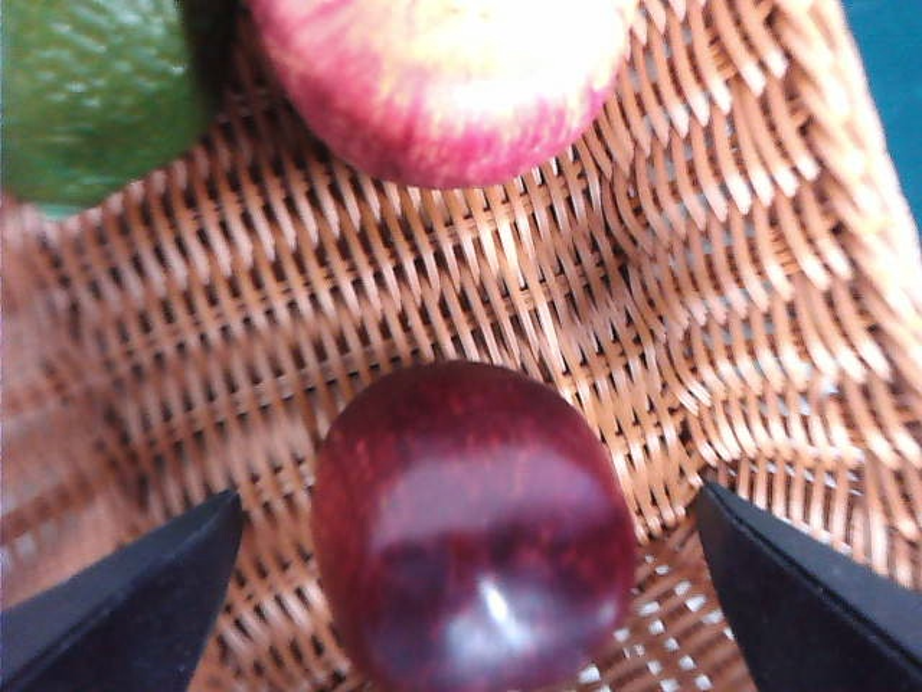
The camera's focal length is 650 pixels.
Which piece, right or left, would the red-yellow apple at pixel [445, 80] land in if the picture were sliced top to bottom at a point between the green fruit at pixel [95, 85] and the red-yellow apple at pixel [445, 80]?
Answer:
right
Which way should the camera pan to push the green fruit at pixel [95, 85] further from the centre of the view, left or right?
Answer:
right
